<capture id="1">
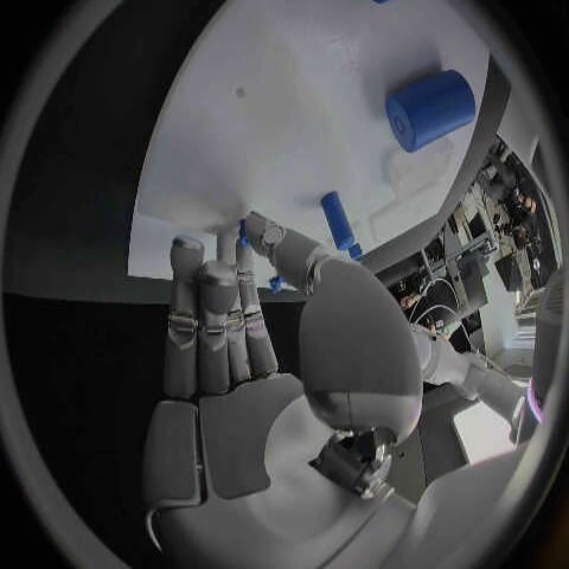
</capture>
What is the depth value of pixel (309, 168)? 0.103 m
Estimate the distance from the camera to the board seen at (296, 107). 0.064 m
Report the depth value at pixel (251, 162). 0.086 m
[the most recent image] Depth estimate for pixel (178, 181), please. 0.077 m
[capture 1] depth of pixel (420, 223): 0.272 m
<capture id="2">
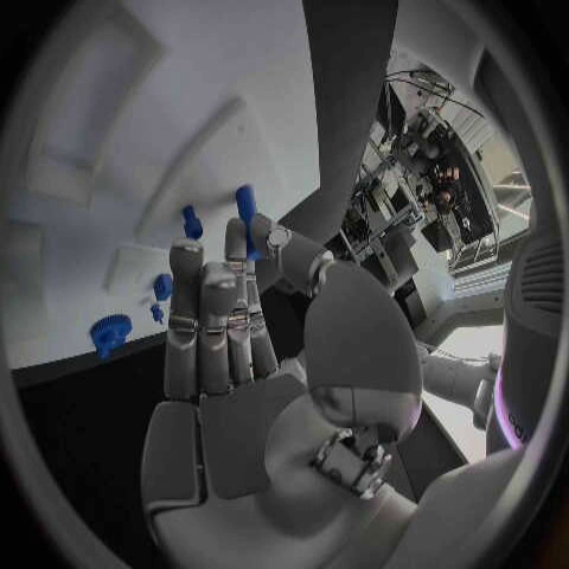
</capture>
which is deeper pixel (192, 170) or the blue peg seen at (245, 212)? The blue peg seen at (245, 212)
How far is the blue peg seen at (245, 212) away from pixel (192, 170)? 0.051 m
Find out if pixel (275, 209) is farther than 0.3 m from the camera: No
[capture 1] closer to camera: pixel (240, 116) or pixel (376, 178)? Pixel (240, 116)
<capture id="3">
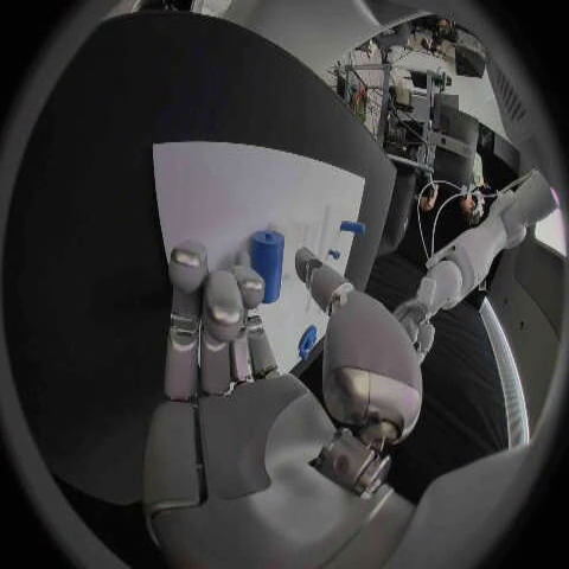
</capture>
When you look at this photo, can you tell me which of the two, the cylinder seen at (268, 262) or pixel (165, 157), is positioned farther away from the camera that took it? The cylinder seen at (268, 262)
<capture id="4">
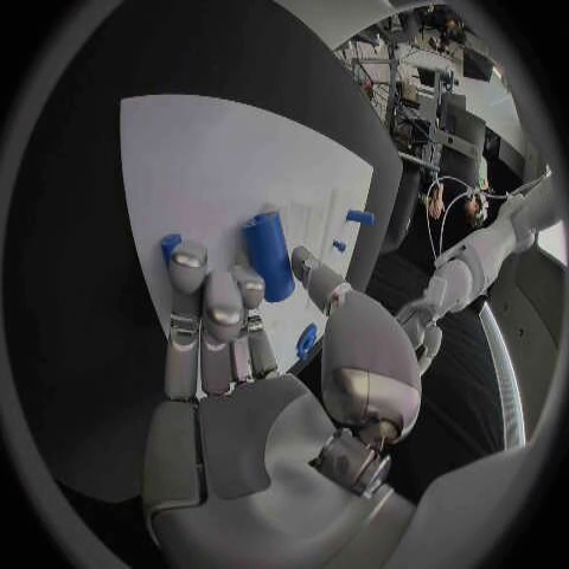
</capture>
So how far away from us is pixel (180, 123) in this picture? 0.065 m
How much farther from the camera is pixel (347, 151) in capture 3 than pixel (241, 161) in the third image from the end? 0.109 m
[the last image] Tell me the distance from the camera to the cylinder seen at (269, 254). 0.123 m
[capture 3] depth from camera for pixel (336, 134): 0.184 m
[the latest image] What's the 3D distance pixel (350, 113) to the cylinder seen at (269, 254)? 0.197 m
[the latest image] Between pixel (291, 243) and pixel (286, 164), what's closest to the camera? Pixel (286, 164)
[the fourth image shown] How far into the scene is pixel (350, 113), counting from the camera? 0.156 m
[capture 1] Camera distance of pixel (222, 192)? 0.098 m
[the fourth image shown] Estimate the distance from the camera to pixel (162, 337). 0.117 m
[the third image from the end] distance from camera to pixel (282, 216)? 0.231 m
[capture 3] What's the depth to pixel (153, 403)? 0.140 m
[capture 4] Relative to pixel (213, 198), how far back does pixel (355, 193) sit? 0.137 m
